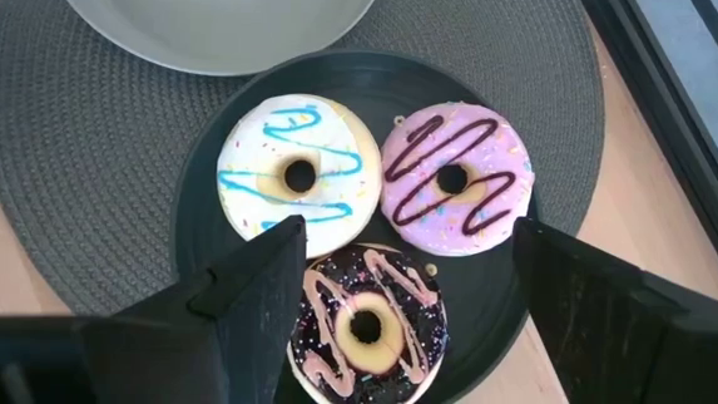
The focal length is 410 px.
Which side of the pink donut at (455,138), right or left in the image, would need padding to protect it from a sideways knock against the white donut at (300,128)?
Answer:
left
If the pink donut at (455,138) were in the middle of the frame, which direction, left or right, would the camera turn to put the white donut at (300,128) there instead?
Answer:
left
